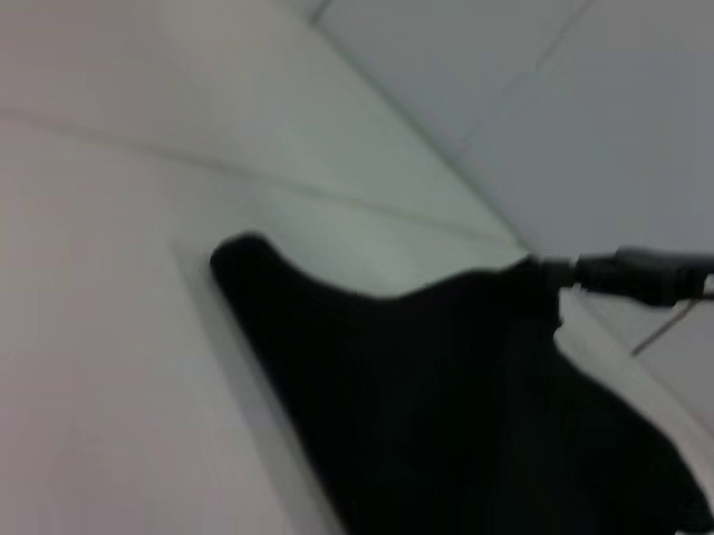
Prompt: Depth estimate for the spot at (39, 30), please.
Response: Around 46 cm

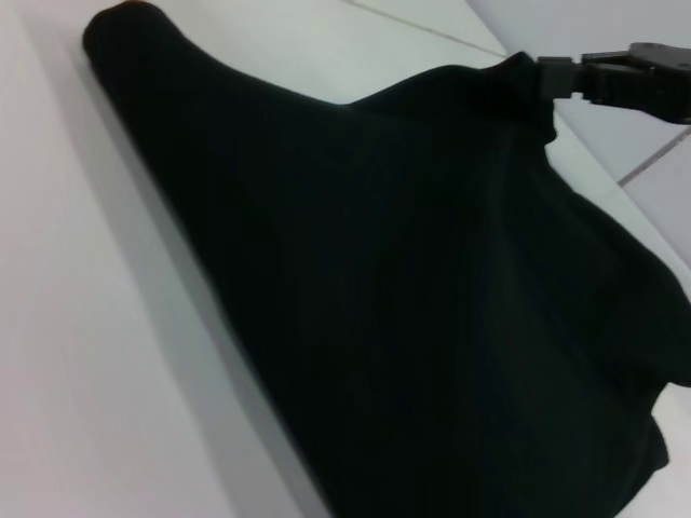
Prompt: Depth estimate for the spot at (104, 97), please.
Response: Around 25 cm

